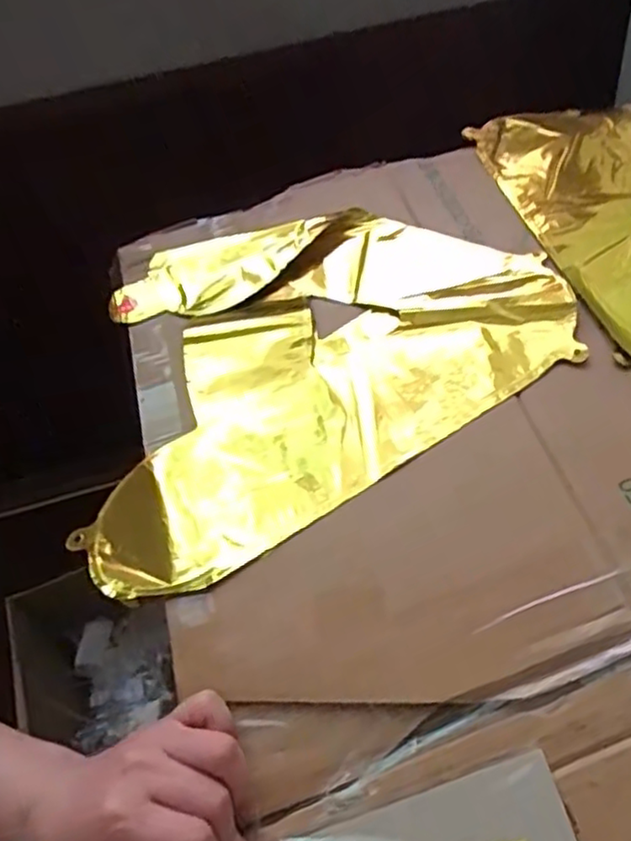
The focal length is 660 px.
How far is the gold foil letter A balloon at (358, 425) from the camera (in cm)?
48.7
